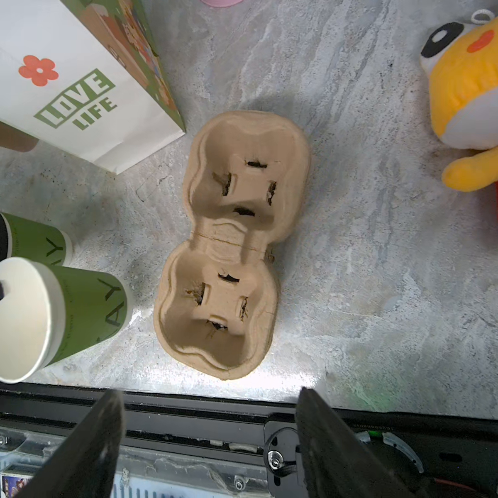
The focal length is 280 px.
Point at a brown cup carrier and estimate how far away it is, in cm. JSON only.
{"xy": [214, 315], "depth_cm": 27.9}
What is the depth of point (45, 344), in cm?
21.0
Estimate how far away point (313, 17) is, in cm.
30.8
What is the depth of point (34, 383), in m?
0.400
